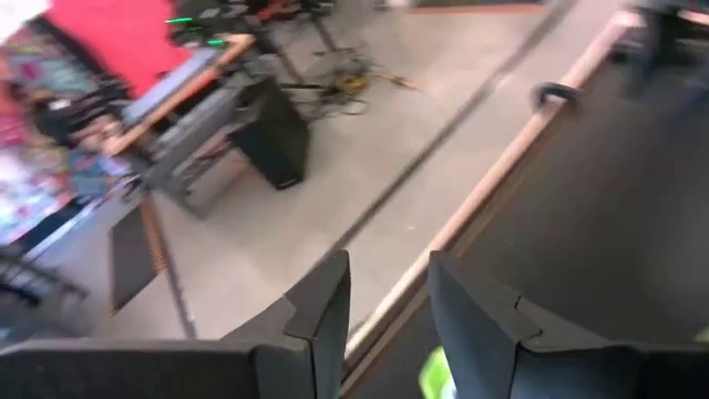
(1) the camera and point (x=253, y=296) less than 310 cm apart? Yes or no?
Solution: yes
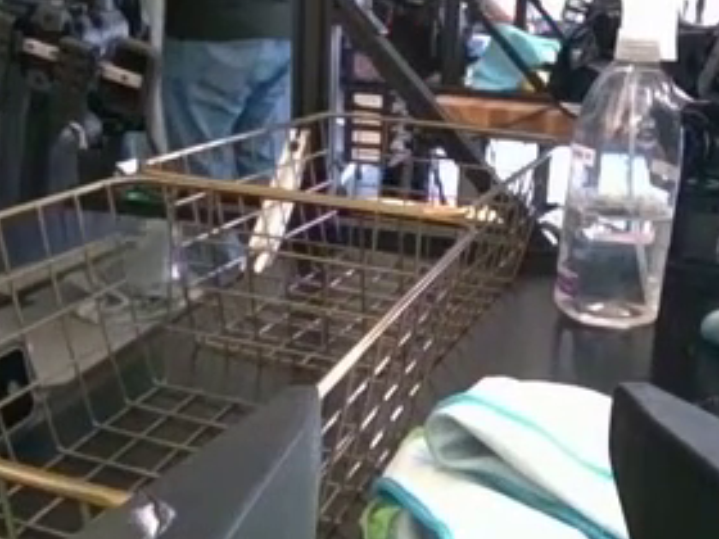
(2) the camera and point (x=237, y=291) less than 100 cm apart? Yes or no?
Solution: yes
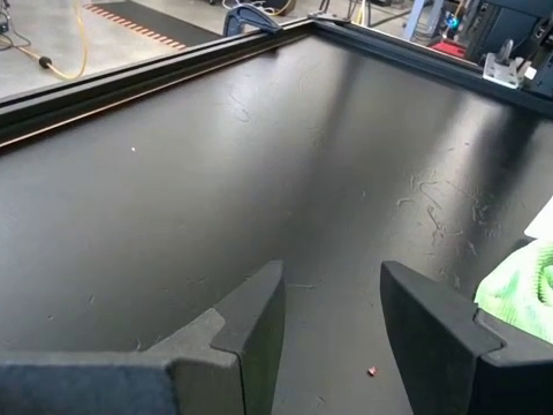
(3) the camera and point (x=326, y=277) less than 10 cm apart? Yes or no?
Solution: no
